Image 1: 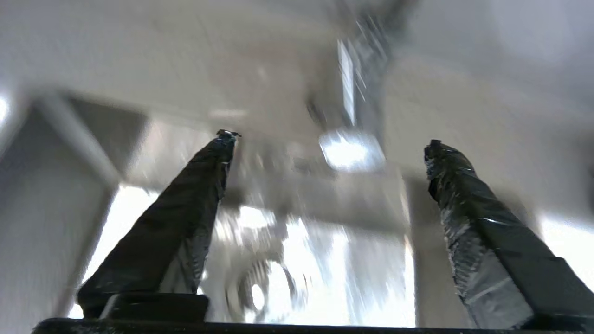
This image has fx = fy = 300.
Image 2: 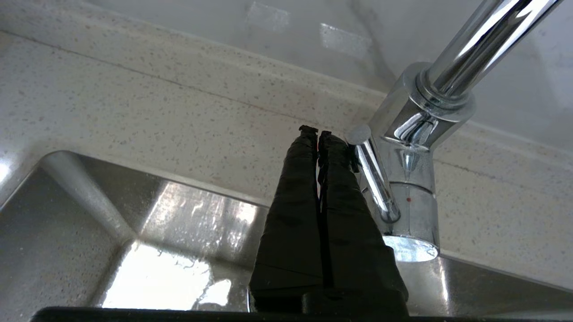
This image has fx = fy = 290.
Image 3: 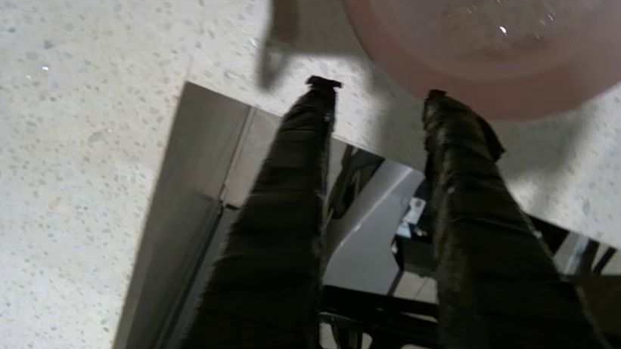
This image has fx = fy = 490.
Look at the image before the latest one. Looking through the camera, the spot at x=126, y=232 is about 14.3 in away.
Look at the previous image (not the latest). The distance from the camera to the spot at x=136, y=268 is 15.2 in.
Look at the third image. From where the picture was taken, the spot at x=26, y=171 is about 10.6 in away.
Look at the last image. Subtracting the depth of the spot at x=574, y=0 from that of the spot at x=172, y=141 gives 2.4 in.
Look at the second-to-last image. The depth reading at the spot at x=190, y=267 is 15.7 in.
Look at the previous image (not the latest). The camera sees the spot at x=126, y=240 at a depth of 14.8 in.
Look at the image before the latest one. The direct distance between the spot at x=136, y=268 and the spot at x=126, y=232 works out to 2.3 in.
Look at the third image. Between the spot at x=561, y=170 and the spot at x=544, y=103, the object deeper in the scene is the spot at x=561, y=170.
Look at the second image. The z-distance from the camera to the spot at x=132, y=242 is 15.1 in.
